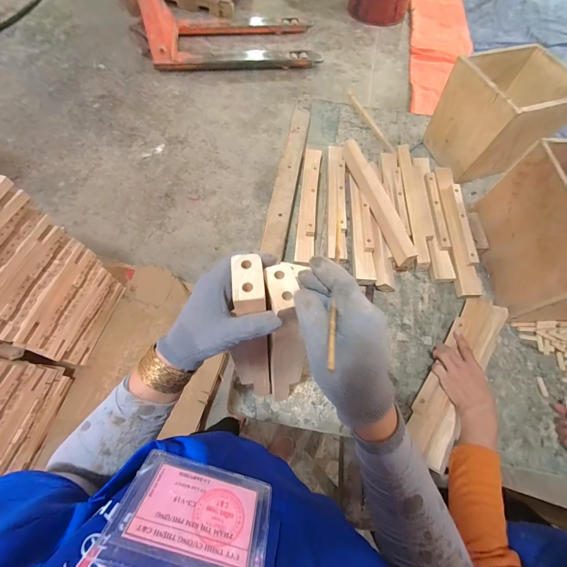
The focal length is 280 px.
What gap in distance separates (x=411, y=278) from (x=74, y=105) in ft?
9.018

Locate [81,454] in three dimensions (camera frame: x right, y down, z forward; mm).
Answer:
(-211, 179, 288)

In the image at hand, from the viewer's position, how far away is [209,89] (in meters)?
2.268

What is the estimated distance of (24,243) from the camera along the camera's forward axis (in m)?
0.852

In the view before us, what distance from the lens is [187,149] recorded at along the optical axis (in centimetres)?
197.7

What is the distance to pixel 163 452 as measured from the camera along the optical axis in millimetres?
222

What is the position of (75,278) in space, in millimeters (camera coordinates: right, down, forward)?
(-792, -17, 1052)

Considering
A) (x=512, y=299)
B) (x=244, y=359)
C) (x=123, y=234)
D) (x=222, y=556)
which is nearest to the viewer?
(x=222, y=556)

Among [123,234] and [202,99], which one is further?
[202,99]

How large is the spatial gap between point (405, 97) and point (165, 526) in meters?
2.950

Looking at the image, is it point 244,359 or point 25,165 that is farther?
point 25,165

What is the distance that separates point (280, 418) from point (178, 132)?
7.231ft

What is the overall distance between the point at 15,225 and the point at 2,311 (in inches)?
10.52

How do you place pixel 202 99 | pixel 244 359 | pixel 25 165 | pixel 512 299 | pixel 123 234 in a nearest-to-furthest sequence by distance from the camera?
pixel 244 359, pixel 512 299, pixel 123 234, pixel 25 165, pixel 202 99

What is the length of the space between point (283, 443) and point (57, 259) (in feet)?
3.812

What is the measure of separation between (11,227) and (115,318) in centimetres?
61.9

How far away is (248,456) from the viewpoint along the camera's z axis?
0.285m

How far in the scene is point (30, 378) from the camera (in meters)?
0.990

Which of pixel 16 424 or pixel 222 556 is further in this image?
pixel 16 424

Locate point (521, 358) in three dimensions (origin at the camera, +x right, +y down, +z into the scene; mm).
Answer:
(531, 168, 616)

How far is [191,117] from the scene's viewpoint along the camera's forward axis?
83.00 inches

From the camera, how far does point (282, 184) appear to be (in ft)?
2.442

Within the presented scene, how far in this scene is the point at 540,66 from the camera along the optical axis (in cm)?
75.0
